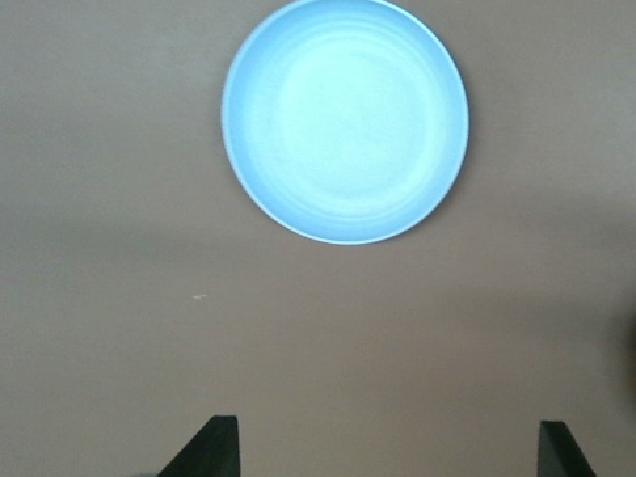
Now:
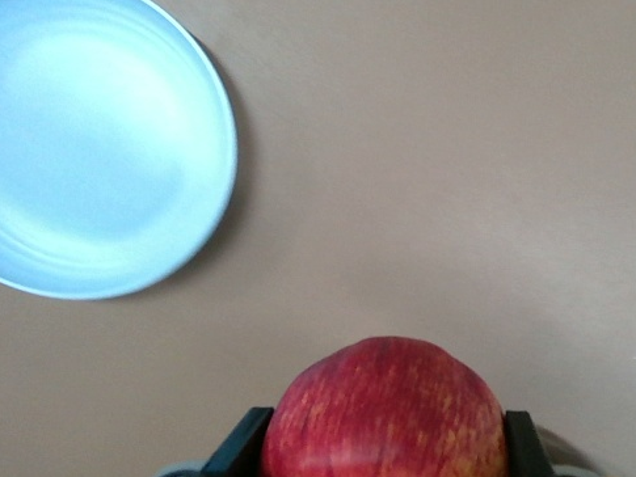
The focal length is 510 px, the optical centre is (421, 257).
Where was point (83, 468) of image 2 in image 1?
[425, 366]
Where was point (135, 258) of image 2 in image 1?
[414, 196]
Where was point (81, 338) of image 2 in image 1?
[392, 272]
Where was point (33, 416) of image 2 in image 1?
[380, 338]
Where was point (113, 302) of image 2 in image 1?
[404, 237]
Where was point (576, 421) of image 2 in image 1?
out of view
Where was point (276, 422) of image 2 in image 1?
on the gripper
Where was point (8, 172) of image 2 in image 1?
[308, 168]
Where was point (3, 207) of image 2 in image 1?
[314, 194]
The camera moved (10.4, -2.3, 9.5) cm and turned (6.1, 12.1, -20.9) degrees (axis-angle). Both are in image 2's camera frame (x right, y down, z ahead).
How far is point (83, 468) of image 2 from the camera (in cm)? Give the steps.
Same point in image 1: (425, 366)
Lens distortion: small
Corrected for the turn = (425, 366) rotated by (-6.1, -12.1, 20.9) degrees = (264, 401)
Disparity in x = 264 - 83 = 181 px
Pixels from centre = 264 - 421 = -157 px
Depth = (focal length × move right - pixels from centre × move ahead) / disparity = (510 × 10.4 - (-157) × 9.5) / 181 = (5304 - (-1491.5)) / 181 = 6795.5 / 181 = 37.5 cm
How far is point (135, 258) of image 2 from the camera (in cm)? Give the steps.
Same point in image 1: (414, 196)
Lens distortion: small
Corrected for the turn = (414, 196) rotated by (-6.1, -12.1, 20.9) degrees = (320, 231)
Disparity in x = 320 - 135 = 185 px
Pixels from centre = 320 - 421 = -101 px
Depth = (focal length × move right - pixels from centre × move ahead) / disparity = (510 × 10.4 - (-101) × 9.5) / 185 = (5304 - (-959.5)) / 185 = 6263.5 / 185 = 33.9 cm
